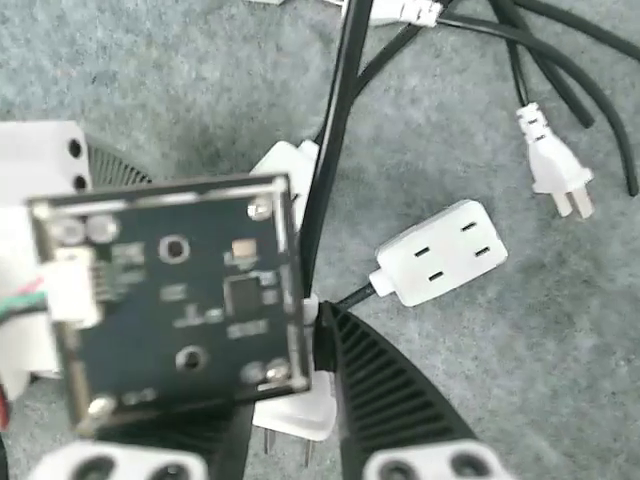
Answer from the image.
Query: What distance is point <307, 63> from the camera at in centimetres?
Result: 20.0 centimeters.
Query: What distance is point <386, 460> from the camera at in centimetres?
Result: 7.5 centimeters.
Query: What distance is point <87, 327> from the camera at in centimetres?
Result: 8.4 centimeters.
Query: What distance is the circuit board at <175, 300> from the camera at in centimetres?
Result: 8.7 centimeters.
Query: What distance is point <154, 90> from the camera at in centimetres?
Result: 20.1 centimeters.
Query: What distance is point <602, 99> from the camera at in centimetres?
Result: 18.7 centimeters.
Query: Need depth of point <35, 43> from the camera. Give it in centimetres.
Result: 19.9 centimeters.
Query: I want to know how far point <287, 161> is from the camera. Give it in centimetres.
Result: 18.6 centimeters.
